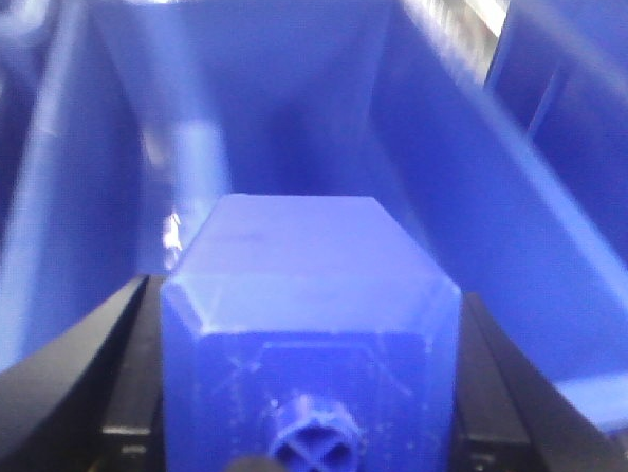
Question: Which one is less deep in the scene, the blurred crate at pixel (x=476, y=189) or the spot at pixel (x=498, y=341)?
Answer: spot at pixel (x=498, y=341)

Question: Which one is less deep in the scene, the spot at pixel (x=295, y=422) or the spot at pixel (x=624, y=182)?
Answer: spot at pixel (x=295, y=422)

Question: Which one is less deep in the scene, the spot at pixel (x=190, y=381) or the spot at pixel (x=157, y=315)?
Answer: spot at pixel (x=190, y=381)

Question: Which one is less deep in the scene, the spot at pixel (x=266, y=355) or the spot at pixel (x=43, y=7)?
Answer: spot at pixel (x=266, y=355)

